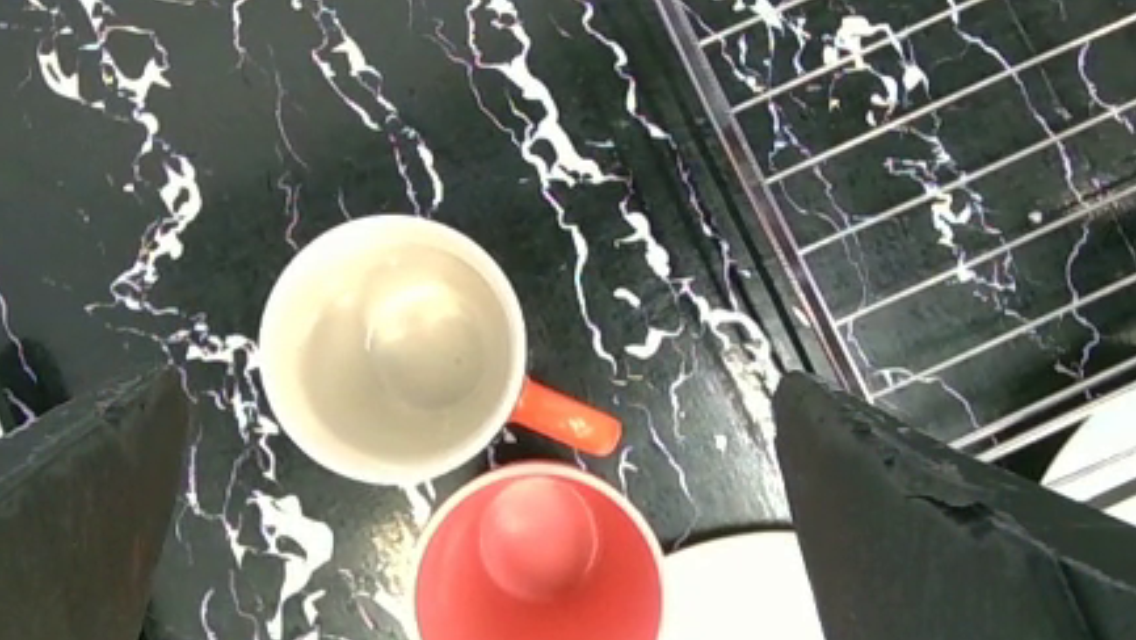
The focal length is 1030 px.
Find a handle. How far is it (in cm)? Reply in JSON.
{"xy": [547, 413], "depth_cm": 32.1}
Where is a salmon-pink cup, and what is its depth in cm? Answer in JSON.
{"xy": [539, 599], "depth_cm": 39.7}
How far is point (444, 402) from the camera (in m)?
0.402
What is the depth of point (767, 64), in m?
0.420
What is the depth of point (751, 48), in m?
0.421
